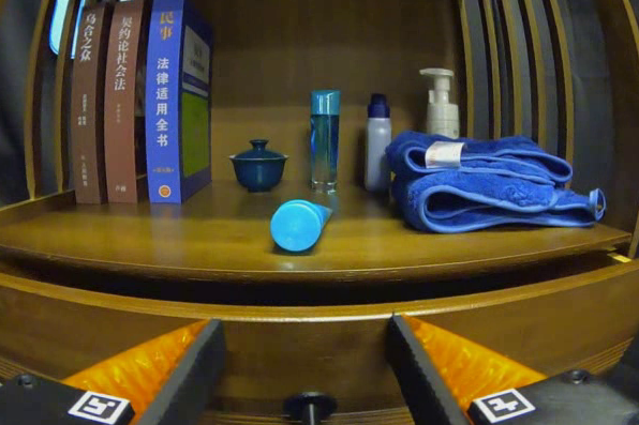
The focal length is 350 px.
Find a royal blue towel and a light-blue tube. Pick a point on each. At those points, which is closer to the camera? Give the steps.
Royal blue towel: pixel (486, 184), depth ~ 24.2 cm
Light-blue tube: pixel (300, 224), depth ~ 21.9 cm
Compare the depths: 21.9 < 24.2
Closer: light-blue tube
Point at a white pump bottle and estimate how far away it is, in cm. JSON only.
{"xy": [440, 102], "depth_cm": 43.3}
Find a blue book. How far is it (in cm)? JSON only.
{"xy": [176, 96], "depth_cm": 34.5}
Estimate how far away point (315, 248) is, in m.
0.227
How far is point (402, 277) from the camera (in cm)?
18.8
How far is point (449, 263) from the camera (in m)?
0.192
